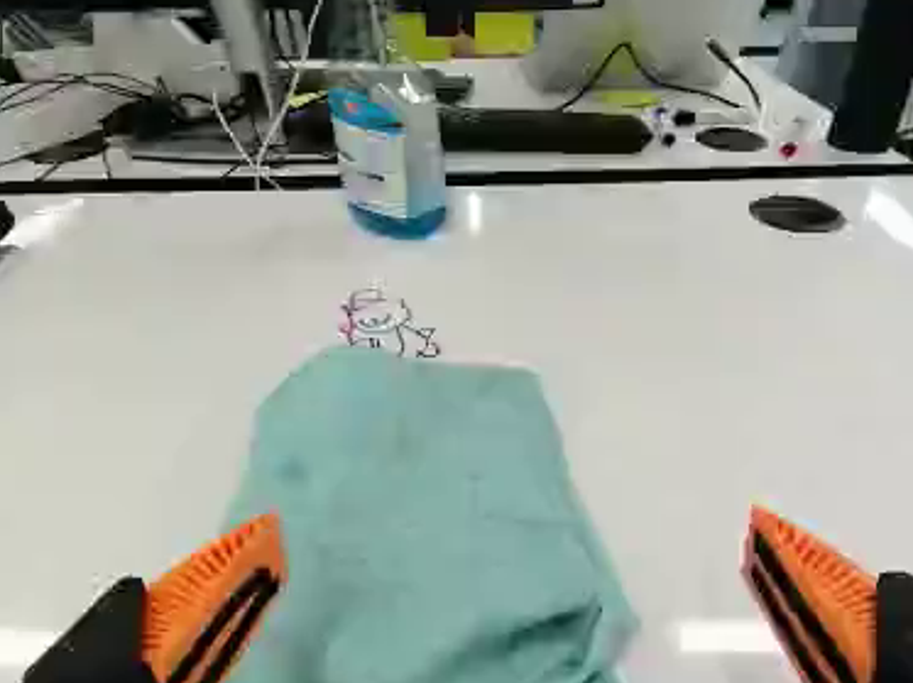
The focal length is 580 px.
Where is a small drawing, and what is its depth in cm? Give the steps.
Position in the image: (385, 321)
Edge pixels: (340, 310), (432, 328)
Size in pixels = √((432 − 340)² + (328 − 310)²) = 94 px
Actual size ≈ 7.5 cm
Depth = focal length × actual size / size in pixels = 580 × 7.5 / 94 = 46.3 cm
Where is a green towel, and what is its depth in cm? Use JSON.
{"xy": [409, 588], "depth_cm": 23.3}
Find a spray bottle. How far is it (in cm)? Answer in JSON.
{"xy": [385, 96], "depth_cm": 47.9}
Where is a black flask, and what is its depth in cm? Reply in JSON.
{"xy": [897, 13], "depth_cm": 63.8}
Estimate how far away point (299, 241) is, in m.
0.545
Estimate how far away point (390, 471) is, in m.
0.284
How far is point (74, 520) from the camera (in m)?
0.299
